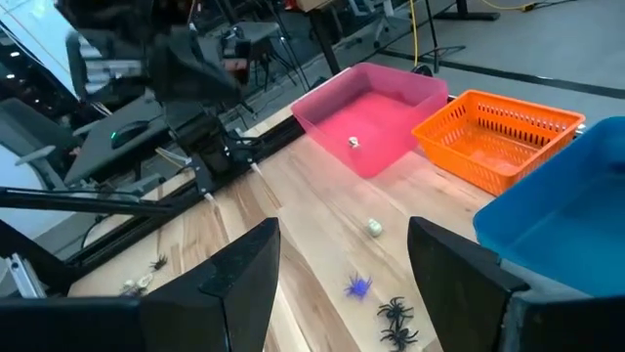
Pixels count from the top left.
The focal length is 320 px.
sideways + vertical offset from gripper axis to the purple spider near (356, 289)
[A] 0.031m right and 0.184m up
[B] 0.031m left and 0.184m up
[C] 0.031m left and 0.184m down
[D] 0.031m right and 0.184m down
D
How far ahead of your fingertips is the blue bin near (552, 224), counting only the way the gripper faces?
[A] 0.179m
[B] 0.099m
A
how far forward along the tool axis is the purple spider near (356, 289) relative to the finger tips
[A] 0.119m
[B] 0.186m
[C] 0.290m
B
I need to line up with the blue bin near (552, 224). How far sideways?
[A] 0.221m right
[B] 0.221m left
A
